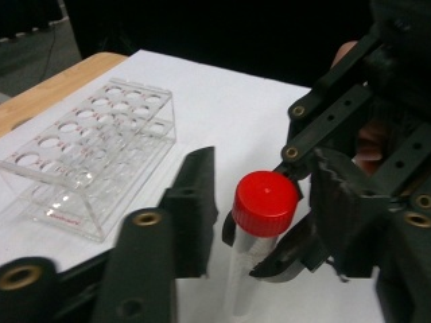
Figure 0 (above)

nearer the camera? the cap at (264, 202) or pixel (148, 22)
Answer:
The cap at (264, 202) sits closer.
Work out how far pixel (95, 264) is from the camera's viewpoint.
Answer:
That's 0.071 meters.
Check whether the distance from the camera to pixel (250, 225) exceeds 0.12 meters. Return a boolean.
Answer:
False
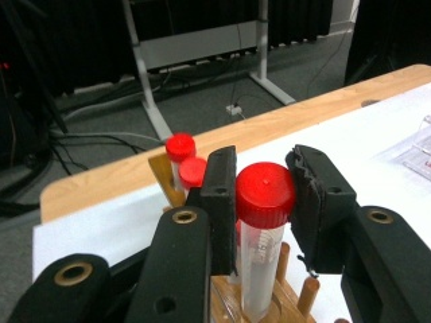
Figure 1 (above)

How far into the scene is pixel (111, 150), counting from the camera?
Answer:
Around 1.505 meters.
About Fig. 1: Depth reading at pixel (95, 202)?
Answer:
0.386 meters, roughly.
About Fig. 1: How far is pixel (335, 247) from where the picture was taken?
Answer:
0.075 meters or so.
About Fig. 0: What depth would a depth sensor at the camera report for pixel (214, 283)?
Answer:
It's 0.245 meters away.
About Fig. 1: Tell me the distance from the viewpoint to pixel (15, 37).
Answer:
About 1.159 meters from the camera.
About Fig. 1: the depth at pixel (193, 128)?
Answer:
1.585 meters or so.
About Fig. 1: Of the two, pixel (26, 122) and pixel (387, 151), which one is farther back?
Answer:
Looks like pixel (26, 122).
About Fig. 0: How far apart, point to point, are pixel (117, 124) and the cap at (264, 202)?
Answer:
Around 0.227 meters, point to point.
